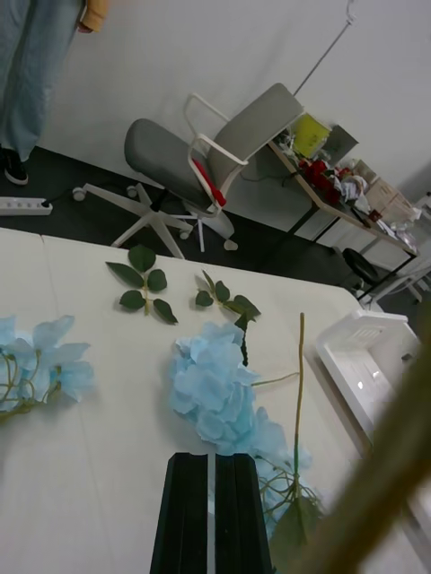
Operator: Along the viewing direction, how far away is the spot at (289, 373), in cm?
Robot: The depth is 59.1 centimeters.
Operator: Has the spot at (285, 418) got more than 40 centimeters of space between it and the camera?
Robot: Yep.
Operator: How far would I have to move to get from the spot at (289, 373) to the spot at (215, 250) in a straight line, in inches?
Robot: That's roughly 70.2 inches.
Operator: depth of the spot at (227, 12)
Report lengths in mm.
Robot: Roughly 1686 millimeters.
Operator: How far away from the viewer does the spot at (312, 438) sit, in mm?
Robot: About 518 millimeters.
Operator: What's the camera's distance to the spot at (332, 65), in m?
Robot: Around 2.122 meters.
